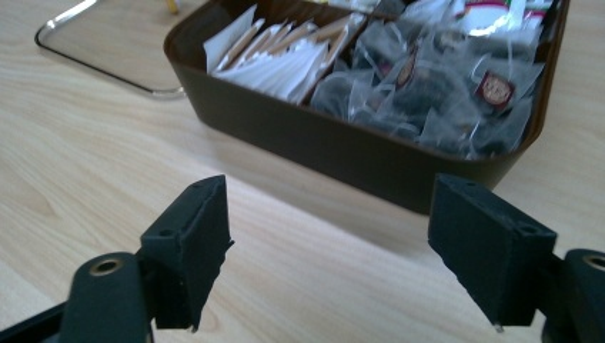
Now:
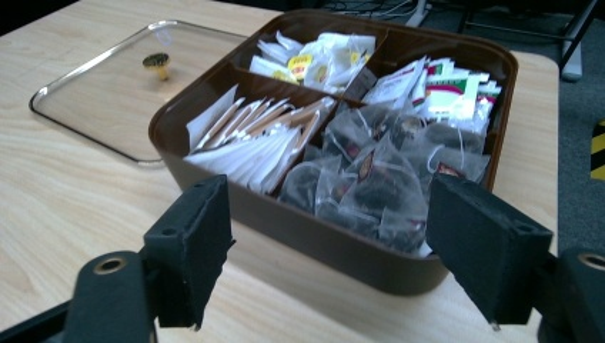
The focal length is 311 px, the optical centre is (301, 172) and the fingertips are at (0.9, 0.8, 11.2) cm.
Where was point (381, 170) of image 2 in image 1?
[423, 73]
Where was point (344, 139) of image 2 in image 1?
[376, 53]
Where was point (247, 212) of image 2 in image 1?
[272, 131]
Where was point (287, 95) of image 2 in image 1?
[310, 16]
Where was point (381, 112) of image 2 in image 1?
[416, 27]
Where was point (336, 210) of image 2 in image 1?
[372, 119]
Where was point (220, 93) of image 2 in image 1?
[236, 15]
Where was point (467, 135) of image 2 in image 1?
[516, 45]
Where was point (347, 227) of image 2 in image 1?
[386, 132]
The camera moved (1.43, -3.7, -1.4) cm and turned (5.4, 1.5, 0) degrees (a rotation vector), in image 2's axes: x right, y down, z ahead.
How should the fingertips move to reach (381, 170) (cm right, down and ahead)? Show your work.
Match in image 1: (423, 73)
Lens distortion: small
Without the rotation = (423, 73) rotated by (-5.4, -1.5, 0) degrees = (411, 105)
Shift in y = 105 − 170 = -65 px
Pixels from centre = 105 − 172 = -67 px
Depth = (focal length × move down − pixels from centre × move ahead) ÷ shift = (311 × (-3.7) − (-67) × (-1.4)) ÷ (-65) = (-1150.7 − 93.8) ÷ (-65) = -1244.5 ÷ (-65) = 19.1 cm
Right of the camera = (x − centre x) × depth ÷ focal length = (381 − 301) × 19.1 ÷ 311 = 4.9 cm
Down from the camera = (y − centre y) × depth ÷ focal length = (170 − 172) × 19.1 ÷ 311 = -0.1 cm
From the fingertips = (right, down, depth) − fingertips = (4.9, -0.1, 19.1) − (0.9, 0.8, 11.2) = (4.0, -0.9, 7.9) cm
Would the fingertips close on that exact spot? no
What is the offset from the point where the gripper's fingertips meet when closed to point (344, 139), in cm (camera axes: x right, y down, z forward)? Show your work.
Match in image 1: (376, 53)
Lens distortion: small
Without the rotation = (376, 53) rotated by (-5.4, -1.5, 0) degrees = (365, 86)
Shift in y = 86 − 139 = -53 px
Pixels from centre = 86 − 172 = -86 px
Depth = (focal length × move down − pixels from centre × move ahead) ÷ shift = (311 × (-3.7) − (-86) × (-1.4)) ÷ (-53) = (-1150.7 − 120.4) ÷ (-53) = -1271.1 ÷ (-53) = 24.0 cm
Right of the camera = (x − centre x) × depth ÷ focal length = (344 − 301) × 24.0 ÷ 311 = 3.3 cm
Down from the camera = (y − centre y) × depth ÷ focal length = (139 − 172) × 24.0 ÷ 311 = -2.5 cm
From the fingertips = (right, down, depth) − fingertips = (3.3, -2.5, 24.0) − (0.9, 0.8, 11.2) = (2.4, -3.3, 12.8) cm
Would the fingertips close on that exact spot? no
